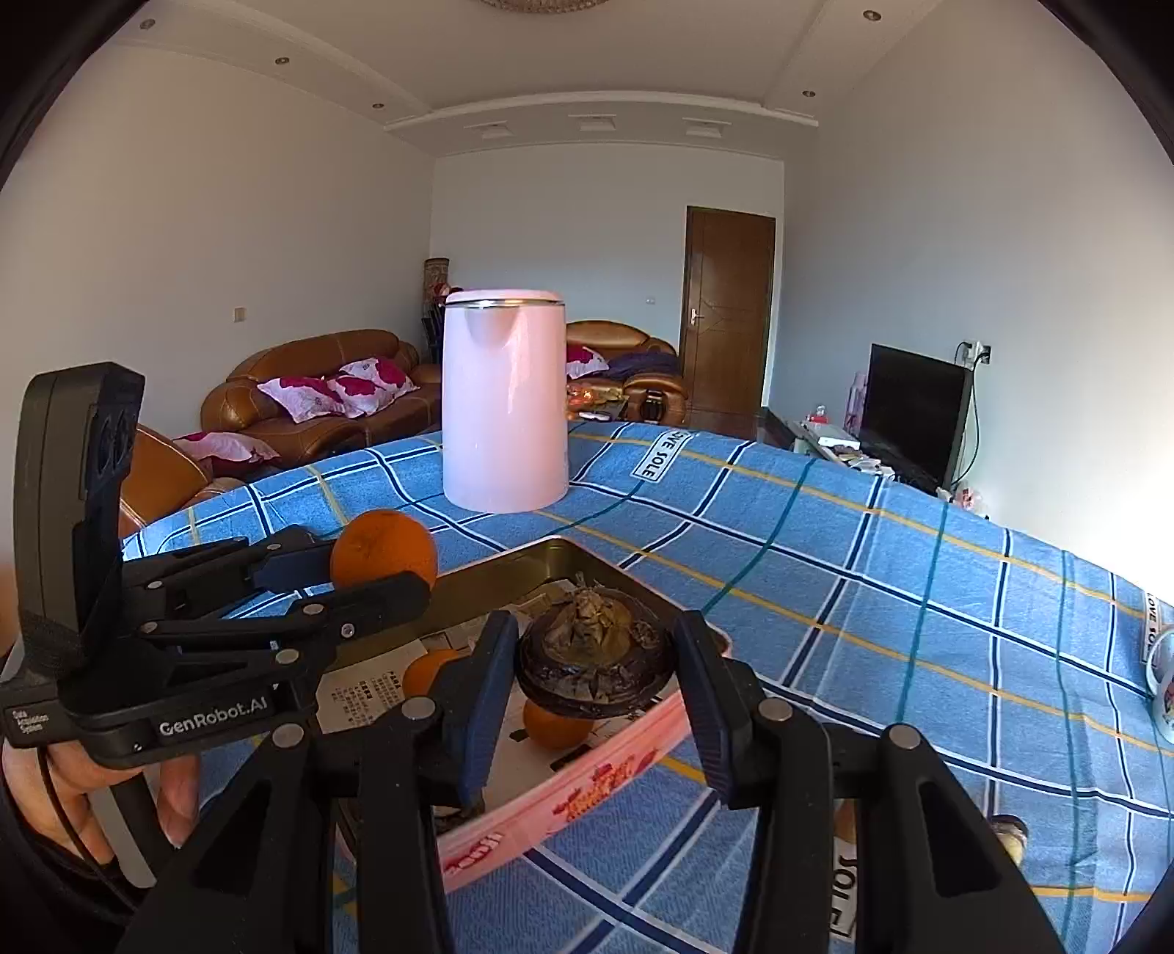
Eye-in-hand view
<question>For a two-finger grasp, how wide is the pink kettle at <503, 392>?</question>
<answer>Roughly 4.8 inches</answer>
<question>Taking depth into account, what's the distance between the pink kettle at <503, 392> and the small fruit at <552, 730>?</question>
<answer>Roughly 11.9 inches</answer>
